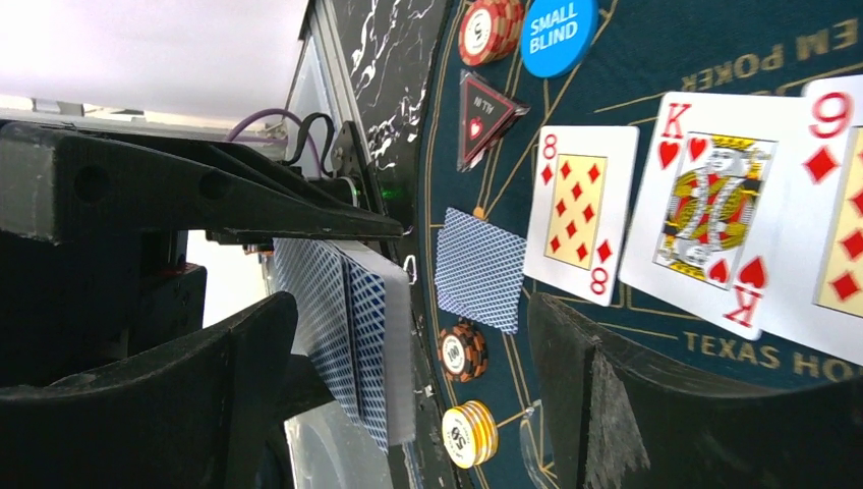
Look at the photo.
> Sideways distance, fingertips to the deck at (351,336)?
left 0.019 metres
